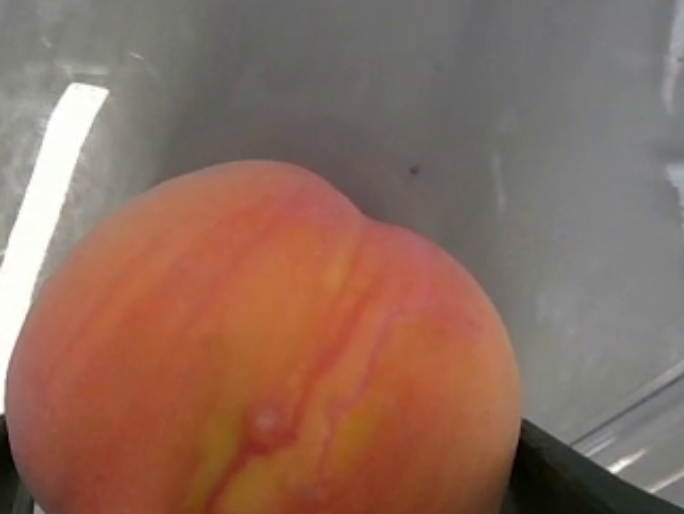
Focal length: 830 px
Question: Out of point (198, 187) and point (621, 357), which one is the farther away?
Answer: Point (621, 357)

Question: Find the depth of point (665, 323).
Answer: 7 in

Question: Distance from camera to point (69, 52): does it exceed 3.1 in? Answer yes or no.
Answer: Yes

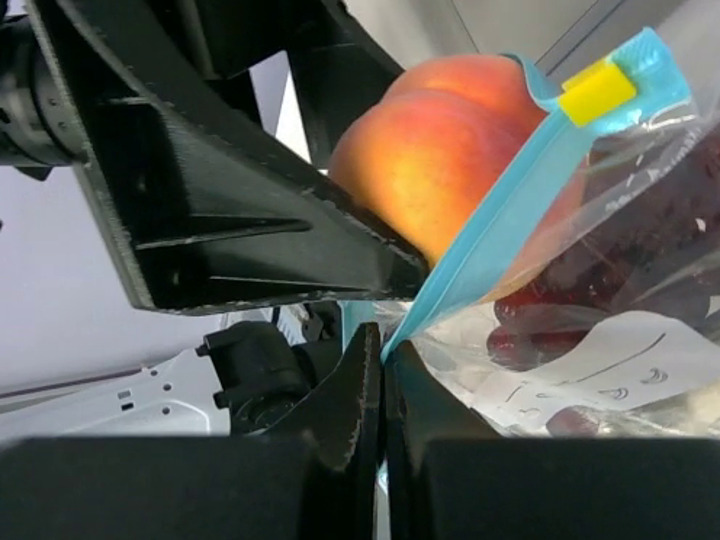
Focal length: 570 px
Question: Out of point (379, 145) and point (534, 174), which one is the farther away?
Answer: Point (379, 145)

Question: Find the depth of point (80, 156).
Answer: 6 in

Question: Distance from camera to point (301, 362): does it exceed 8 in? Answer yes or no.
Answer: Yes

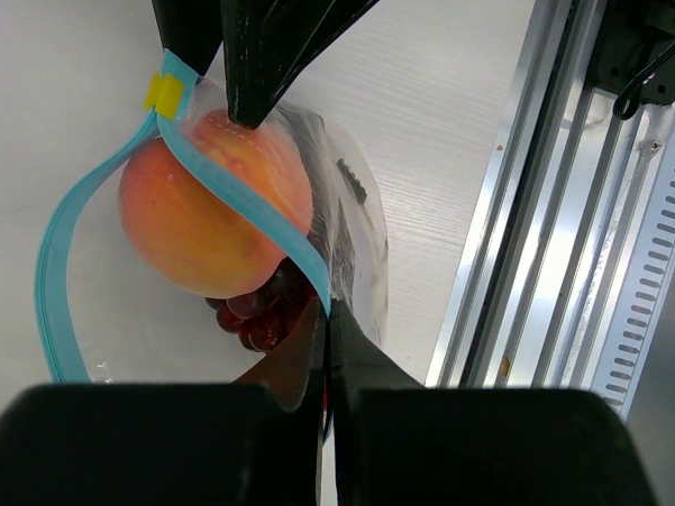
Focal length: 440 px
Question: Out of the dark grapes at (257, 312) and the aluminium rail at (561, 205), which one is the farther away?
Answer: The aluminium rail

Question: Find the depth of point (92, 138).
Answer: 11 in

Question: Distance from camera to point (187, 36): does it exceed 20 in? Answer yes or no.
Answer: No

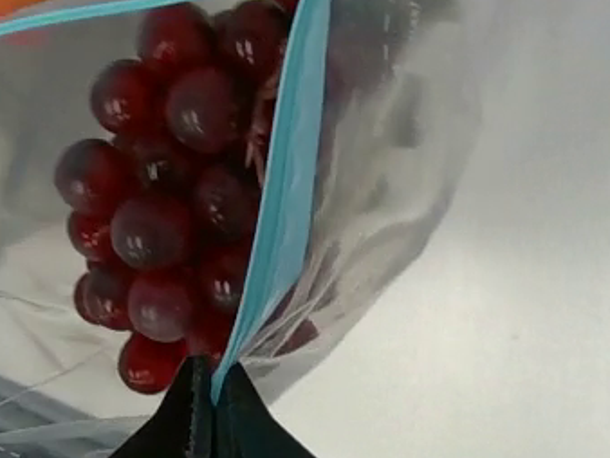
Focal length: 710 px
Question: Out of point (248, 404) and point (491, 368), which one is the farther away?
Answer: Point (491, 368)

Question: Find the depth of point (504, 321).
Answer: 12 in

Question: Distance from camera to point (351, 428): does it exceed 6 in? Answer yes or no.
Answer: Yes

